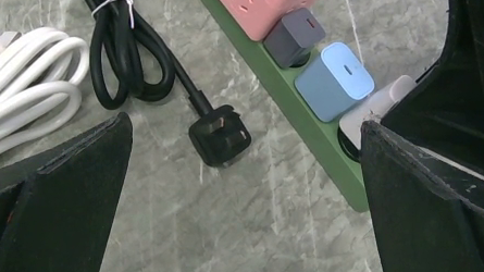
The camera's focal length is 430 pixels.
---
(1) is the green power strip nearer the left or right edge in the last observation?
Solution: right
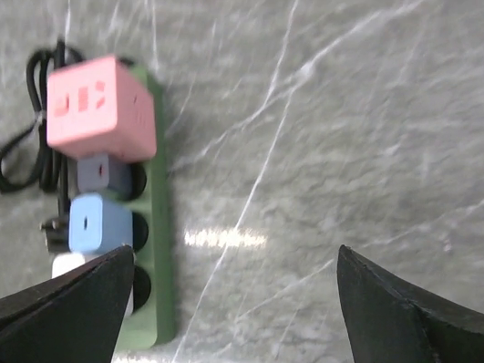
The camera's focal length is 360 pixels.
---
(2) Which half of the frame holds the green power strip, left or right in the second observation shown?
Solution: left
